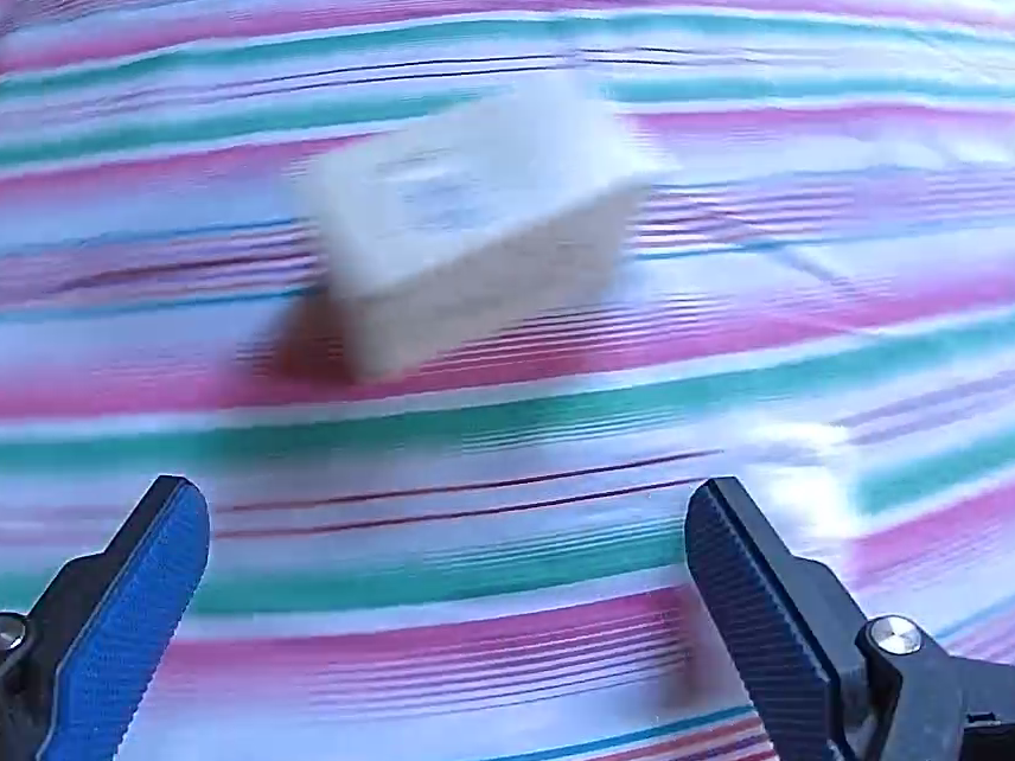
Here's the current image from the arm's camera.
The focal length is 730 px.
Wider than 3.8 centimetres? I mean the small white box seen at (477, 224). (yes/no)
yes
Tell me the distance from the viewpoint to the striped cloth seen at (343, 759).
about 16.0 centimetres
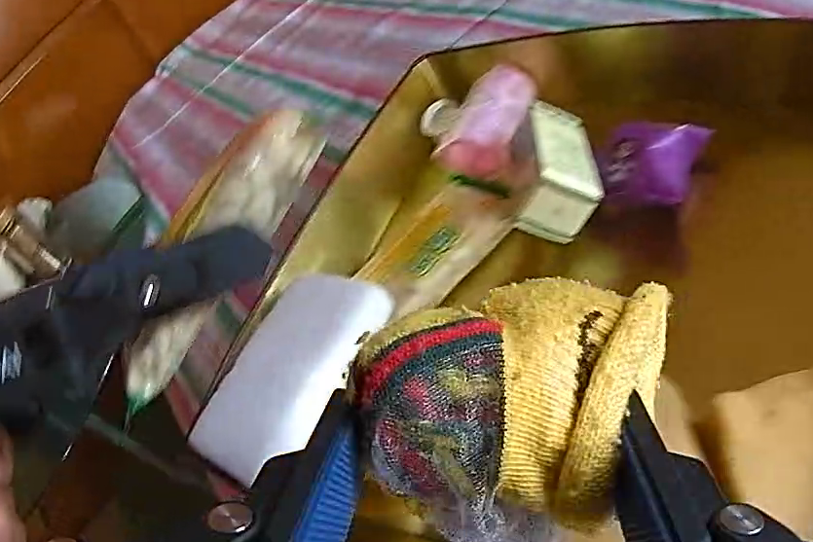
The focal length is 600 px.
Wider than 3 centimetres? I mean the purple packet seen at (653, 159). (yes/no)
yes
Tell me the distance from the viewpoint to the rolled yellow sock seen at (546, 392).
about 10.2 centimetres
